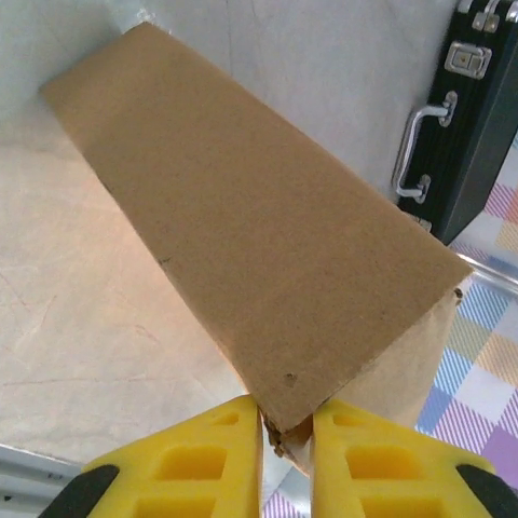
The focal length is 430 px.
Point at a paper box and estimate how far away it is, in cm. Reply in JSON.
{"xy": [321, 290], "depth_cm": 8.8}
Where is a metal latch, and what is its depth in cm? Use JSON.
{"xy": [442, 112], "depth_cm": 43.5}
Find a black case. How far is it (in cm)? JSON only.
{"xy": [500, 42], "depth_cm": 38.8}
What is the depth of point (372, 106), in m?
0.37
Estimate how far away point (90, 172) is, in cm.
19.3
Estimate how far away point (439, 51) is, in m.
0.43
